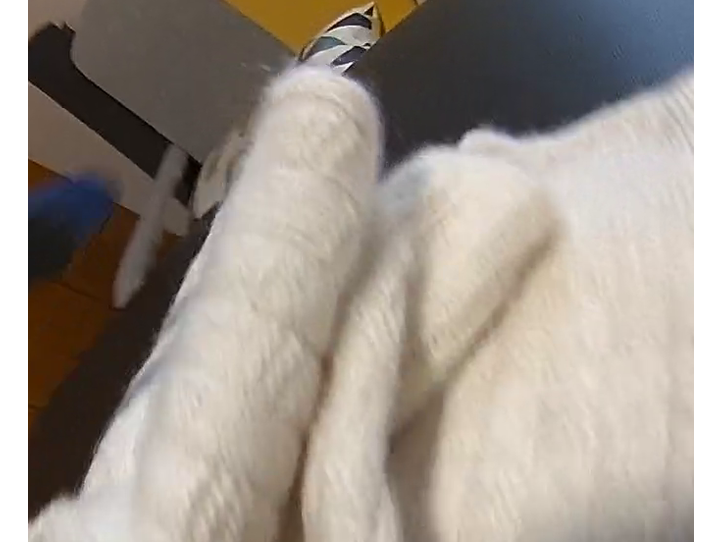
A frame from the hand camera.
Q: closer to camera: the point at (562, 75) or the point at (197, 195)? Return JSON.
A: {"result": "point at (562, 75)"}
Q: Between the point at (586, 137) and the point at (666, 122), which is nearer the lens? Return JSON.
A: {"result": "point at (666, 122)"}
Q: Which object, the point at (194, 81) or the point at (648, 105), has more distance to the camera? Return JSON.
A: {"result": "point at (194, 81)"}
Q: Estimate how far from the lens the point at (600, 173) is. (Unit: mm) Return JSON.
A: {"result_mm": 205}
